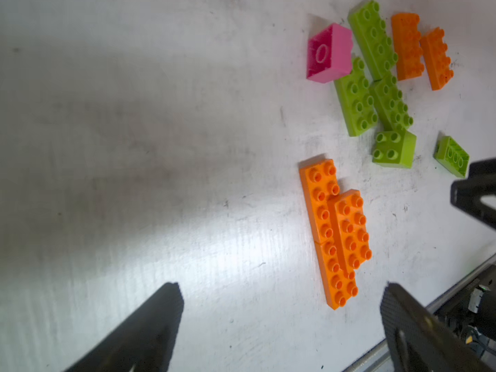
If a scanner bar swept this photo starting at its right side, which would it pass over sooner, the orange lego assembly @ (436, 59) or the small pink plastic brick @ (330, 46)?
the orange lego assembly

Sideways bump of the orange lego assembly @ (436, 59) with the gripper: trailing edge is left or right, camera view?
left

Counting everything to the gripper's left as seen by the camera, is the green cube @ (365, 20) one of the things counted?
no

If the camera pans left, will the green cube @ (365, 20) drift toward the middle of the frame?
no

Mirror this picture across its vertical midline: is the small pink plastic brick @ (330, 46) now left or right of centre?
left

